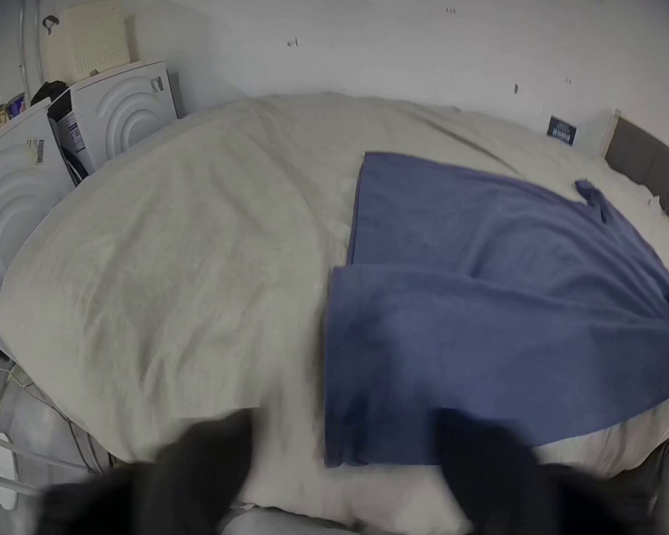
the depth at point (171, 134)? Answer in centimeters. No need to be exact.
61 cm
From the camera, how far is point (207, 111)? Answer in centimeters. No need to be exact.
82 cm
what is distance of point (248, 384) to the camera
Answer in centimeters. No need to be exact.
14 cm
Between point (545, 199) and point (361, 259), which is further from where the shot was taken?
point (545, 199)
Does point (314, 146) lie beyond 20 cm of the camera?
yes
How far into the scene is point (157, 245), counting from the camera? Answer in centimeters. No need to be exact.
23 cm
Between point (207, 111) and point (314, 146), how far is it? Answer in centimeters. No need to be exact.
77 cm
